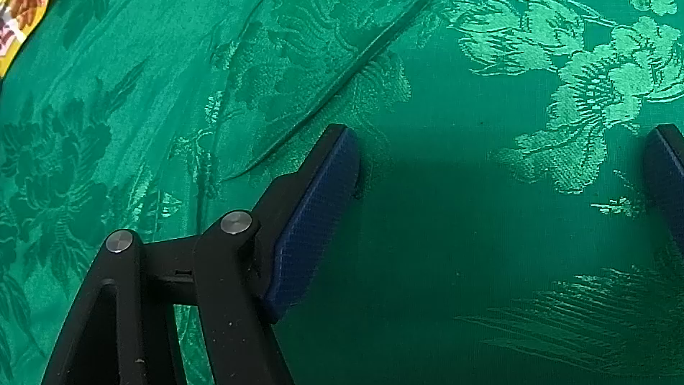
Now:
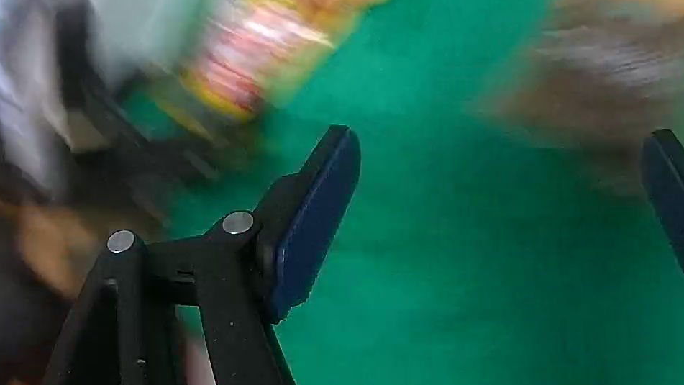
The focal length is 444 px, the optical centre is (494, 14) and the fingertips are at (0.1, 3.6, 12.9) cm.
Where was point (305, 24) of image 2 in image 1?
[10, 17]
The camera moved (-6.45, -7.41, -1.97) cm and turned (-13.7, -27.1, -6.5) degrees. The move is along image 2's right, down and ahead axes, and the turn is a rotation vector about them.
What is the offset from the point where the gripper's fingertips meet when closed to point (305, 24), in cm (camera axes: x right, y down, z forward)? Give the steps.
Match in image 1: (10, 17)
Lens distortion: noticeable, but triangulation still works here
Corrected for the turn = (10, 17) rotated by (13.7, 27.1, 6.5) degrees = (328, -109)
Shift in y = -109 - 24 = -133 px
Pixels from centre = -109 - 14 = -123 px
Depth = (focal length * move down - pixels from centre * move ahead) / shift = (444 * (-7.41) - (-123) * (-1.97)) / (-133) = (-3290.04 - 242.31) / (-133) = -3532.35 / (-133) = 26.6 cm
Right of the camera ≈ -12.1 cm
Down from the camera ≈ 0.6 cm
From the fingertips = (right, down, depth) - fingertips = (-12.1, 0.6, 26.6) - (0.1, 3.6, 12.9) = (-12.2, -3.0, 13.7) cm
If I closed now, would that point be between the fingertips? no
